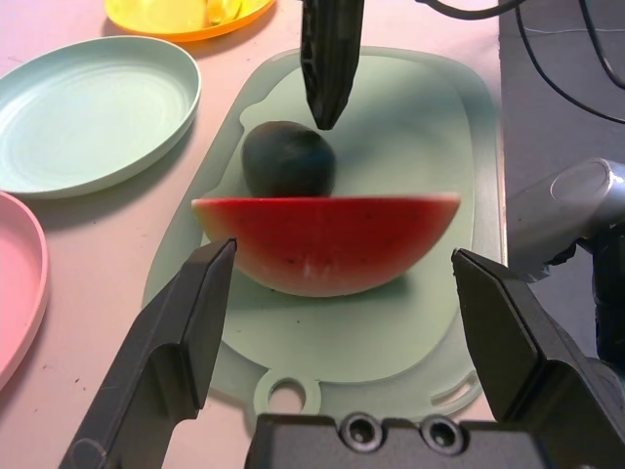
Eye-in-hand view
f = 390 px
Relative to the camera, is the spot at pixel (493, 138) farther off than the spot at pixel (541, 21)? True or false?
False
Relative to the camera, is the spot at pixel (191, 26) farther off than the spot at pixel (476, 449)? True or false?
True
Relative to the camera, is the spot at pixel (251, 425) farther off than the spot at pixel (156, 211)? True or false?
False
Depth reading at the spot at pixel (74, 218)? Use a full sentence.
As far as I can tell, the spot at pixel (74, 218) is 279 millimetres from the camera.
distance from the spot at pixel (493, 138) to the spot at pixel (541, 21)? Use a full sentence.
The spot at pixel (493, 138) and the spot at pixel (541, 21) are 1779 millimetres apart.
